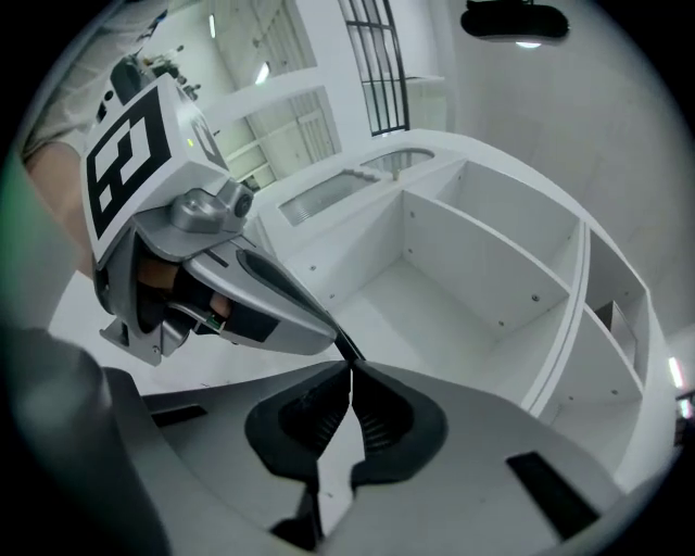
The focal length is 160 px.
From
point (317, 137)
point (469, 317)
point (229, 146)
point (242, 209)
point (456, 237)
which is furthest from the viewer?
point (229, 146)

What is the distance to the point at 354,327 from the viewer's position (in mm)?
452

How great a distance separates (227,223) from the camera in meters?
0.102

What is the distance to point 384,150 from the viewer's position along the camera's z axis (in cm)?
54.7

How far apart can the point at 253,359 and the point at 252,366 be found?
21 mm

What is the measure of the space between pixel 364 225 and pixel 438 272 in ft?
0.796

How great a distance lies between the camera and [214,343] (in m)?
0.518

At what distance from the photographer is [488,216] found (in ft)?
1.543

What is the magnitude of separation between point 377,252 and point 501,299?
1.063 feet

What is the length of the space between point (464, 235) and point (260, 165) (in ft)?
18.407

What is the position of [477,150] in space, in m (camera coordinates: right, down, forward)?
(1.200, -1.230, 1.113)

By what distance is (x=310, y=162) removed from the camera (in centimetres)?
285.4

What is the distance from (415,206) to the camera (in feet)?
1.182

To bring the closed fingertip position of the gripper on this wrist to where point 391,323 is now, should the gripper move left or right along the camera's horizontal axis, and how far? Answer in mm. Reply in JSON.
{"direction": "right", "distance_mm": 115}

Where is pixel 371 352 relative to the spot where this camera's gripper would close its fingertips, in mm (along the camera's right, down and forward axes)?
(59, 136, 298)

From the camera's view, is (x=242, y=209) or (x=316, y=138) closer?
(x=242, y=209)

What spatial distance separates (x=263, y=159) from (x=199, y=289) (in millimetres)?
5648

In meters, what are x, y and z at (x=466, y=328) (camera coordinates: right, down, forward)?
(0.299, 0.129, 0.372)

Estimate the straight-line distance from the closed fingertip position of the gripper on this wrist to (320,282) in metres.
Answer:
0.303

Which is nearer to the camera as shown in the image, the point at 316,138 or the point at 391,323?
the point at 391,323

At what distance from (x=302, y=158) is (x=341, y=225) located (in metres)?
3.648

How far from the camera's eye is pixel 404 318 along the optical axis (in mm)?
433

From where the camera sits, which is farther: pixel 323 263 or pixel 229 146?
pixel 229 146

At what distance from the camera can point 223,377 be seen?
0.435m

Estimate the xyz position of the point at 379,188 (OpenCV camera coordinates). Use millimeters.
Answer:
(66, -213, 358)

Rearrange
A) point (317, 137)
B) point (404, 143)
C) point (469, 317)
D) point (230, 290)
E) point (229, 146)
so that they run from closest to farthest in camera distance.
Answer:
point (230, 290), point (469, 317), point (404, 143), point (317, 137), point (229, 146)

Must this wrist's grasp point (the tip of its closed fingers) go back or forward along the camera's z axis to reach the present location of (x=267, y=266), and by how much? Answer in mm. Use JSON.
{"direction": "forward", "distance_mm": 26}
